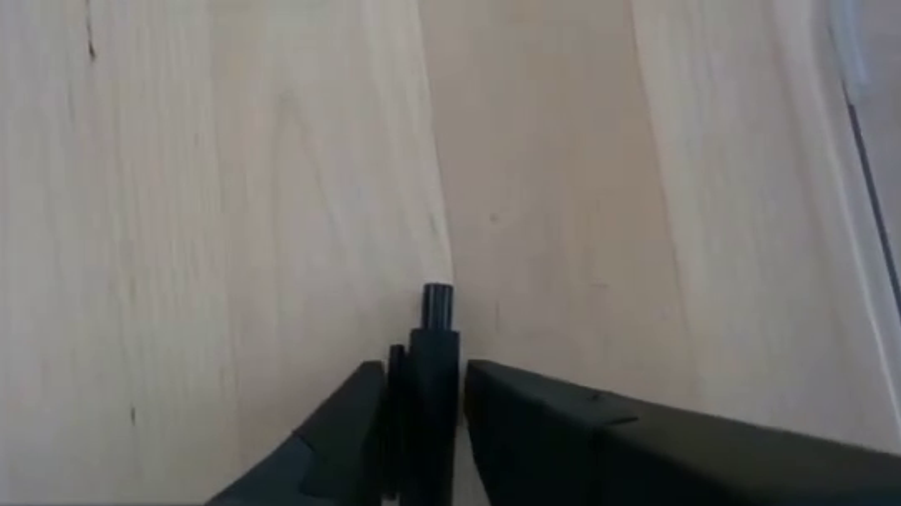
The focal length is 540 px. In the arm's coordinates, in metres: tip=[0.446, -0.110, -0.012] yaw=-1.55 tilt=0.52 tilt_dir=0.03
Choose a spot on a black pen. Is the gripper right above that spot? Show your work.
Black pen: pixel (433, 357)
Spot straight below the gripper: (431, 392)
Gap right in the picture ≈ -0.001 m
Gap up in the picture ≈ 0.007 m
Picture right, in the arm's axes = (cos(yaw), sin(yaw)) = (cos(-1.55), sin(-1.55)) = (0.021, -1.000)
Picture up, in the arm's axes = (-sin(yaw), cos(yaw)) = (1.000, 0.021)
Move = gap right · picture right + gap up · picture up = -0.001 · (0.021, -1.000) + 0.007 · (1.000, 0.021) = (0.007, 0.001) m
Target = tip + move = (0.446, -0.110) + (0.007, 0.001) = (0.453, -0.109) m
Distance to move = √(0.007² + 0.001²) = 0.007 m
Lined up (within 0.02 m)? 0.007 < 0.02, so yes
